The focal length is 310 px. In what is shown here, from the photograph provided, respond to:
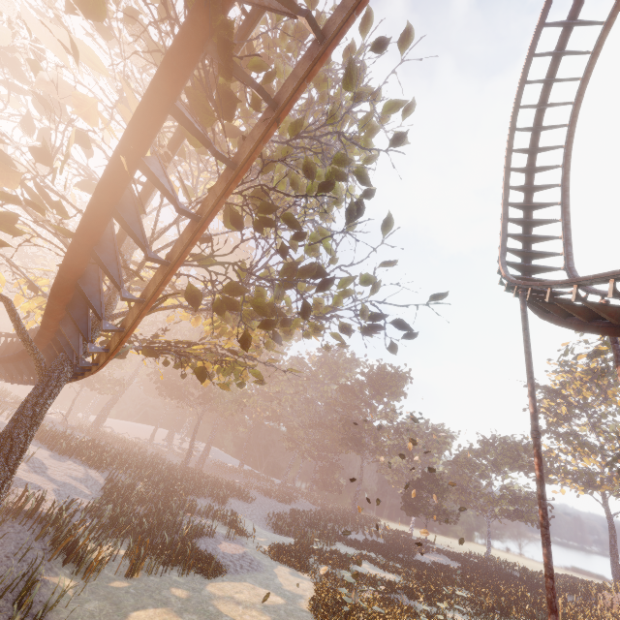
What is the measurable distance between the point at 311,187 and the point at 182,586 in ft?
57.6

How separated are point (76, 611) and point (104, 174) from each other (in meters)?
13.6

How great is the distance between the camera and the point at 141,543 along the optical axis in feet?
53.3

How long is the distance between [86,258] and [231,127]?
4.29m

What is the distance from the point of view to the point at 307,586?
1761cm

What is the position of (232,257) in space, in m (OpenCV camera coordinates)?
(-14.77, -10.12, 59.44)

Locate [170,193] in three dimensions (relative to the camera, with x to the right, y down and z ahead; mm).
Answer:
(-1988, -1658, 4402)

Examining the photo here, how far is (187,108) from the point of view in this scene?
16.2ft

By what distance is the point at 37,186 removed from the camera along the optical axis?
5180 mm

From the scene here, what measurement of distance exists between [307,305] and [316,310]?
9.30 ft

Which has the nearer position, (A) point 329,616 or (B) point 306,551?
(A) point 329,616

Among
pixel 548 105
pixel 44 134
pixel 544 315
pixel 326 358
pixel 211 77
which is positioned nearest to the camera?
pixel 211 77

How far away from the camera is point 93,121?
3.62 m

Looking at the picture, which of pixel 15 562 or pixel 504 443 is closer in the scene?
pixel 15 562

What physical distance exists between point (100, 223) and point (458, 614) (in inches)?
1092

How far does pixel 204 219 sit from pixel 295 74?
224cm

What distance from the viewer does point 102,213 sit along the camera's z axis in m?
4.82

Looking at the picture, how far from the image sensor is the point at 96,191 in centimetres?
465

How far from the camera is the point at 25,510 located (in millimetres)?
14008

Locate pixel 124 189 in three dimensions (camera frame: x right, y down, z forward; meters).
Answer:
(-2.83, -1.84, 4.73)

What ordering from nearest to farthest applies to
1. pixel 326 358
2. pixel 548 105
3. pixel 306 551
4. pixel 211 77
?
pixel 211 77
pixel 548 105
pixel 306 551
pixel 326 358

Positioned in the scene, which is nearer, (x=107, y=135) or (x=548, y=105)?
(x=107, y=135)

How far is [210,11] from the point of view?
366 centimetres
